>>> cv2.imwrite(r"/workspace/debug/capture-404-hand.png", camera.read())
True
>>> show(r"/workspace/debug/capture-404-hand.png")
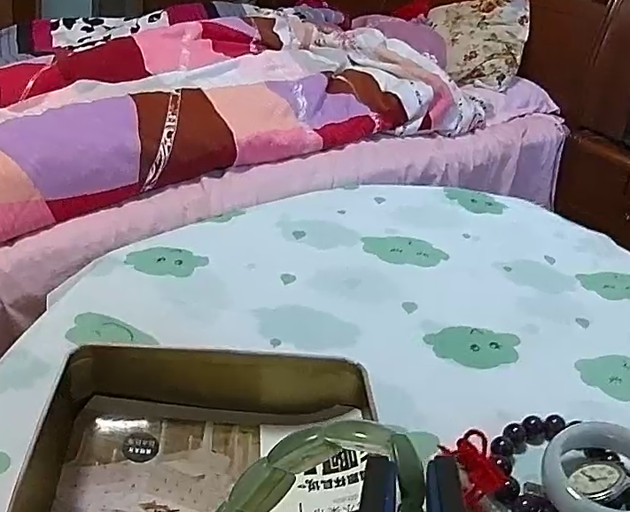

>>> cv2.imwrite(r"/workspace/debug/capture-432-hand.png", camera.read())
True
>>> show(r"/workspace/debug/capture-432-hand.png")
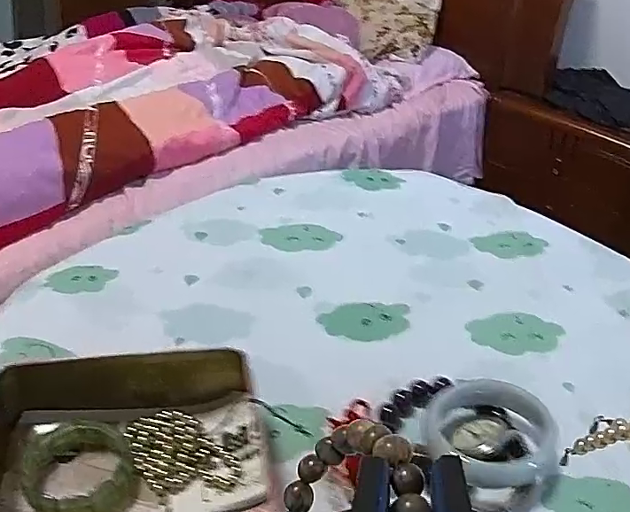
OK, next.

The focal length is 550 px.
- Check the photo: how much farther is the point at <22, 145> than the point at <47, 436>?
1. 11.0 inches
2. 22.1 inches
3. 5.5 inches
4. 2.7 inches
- 2.
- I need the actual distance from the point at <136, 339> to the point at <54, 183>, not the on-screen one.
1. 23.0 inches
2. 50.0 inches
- 1.
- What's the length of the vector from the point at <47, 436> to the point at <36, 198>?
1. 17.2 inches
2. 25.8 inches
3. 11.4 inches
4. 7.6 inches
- 2.
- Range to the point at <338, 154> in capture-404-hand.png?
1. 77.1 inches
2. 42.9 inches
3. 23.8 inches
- 2.
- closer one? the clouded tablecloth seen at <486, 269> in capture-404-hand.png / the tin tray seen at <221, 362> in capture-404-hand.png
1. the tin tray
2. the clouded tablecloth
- 1.
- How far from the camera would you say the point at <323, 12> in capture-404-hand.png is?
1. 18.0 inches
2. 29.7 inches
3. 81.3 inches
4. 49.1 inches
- 3.
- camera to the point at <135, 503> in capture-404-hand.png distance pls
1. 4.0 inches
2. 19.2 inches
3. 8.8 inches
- 3.
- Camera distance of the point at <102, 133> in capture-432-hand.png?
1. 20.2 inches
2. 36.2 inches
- 2.
